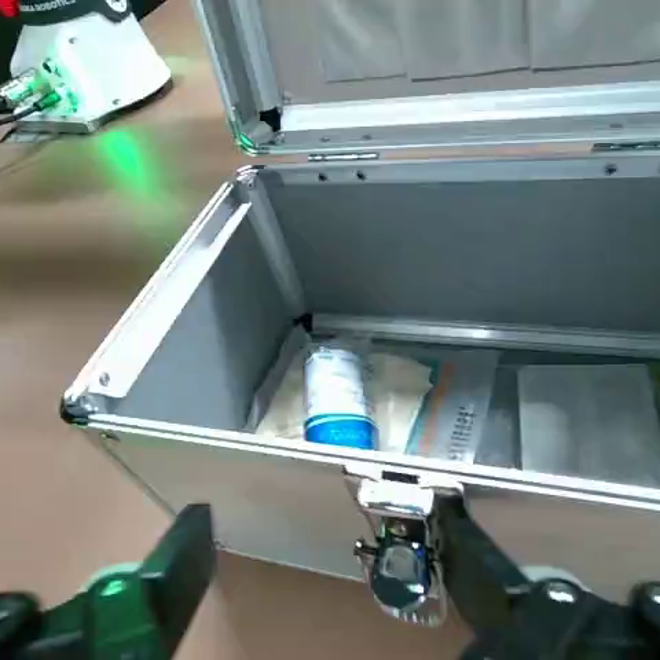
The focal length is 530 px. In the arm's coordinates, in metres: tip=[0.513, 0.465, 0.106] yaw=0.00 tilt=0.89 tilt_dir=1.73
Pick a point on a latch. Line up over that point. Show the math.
Latch: pixel (400, 563)
Spot straight below the gripper: (390, 617)
Gap right in the picture: about 0.018 m
Gap up in the picture: about -0.013 m (measured parallel to the ground, though from here the point appears above the landing spot)
Picture right, in the arm's axes = (cos(yaw), sin(yaw)) = (cos(0.00), sin(0.00)) = (1.000, 0.000)
Picture up, in the arm's axes = (-sin(yaw), cos(yaw)) = (0.000, 1.000)
Move = gap right * picture right + gap up * picture up = 0.018 * (1.000, 0.000) + (-0.013) * (0.000, 1.000) = (0.018, -0.013) m
Target = tip + move = (0.513, 0.465) + (0.018, -0.013) = (0.531, 0.452) m
Length of the move = sqrt(0.018^2 + (-0.013)^2) = 0.022 m
Lined up to begin with (within 0.02 m)? 0.022 >= 0.02, so no
